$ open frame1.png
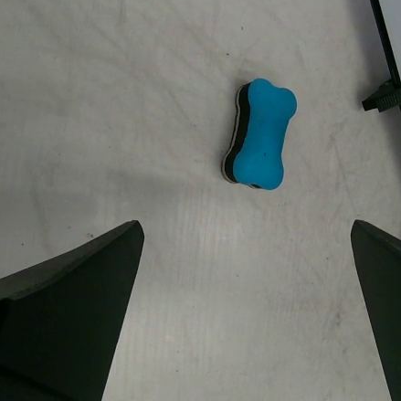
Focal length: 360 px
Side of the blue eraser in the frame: right.
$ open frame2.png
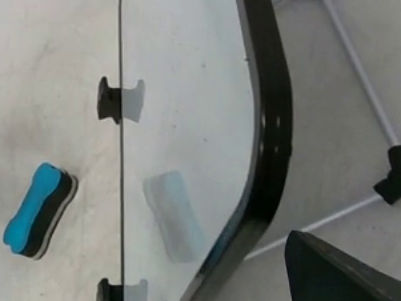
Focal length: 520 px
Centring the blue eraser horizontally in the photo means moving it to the right.
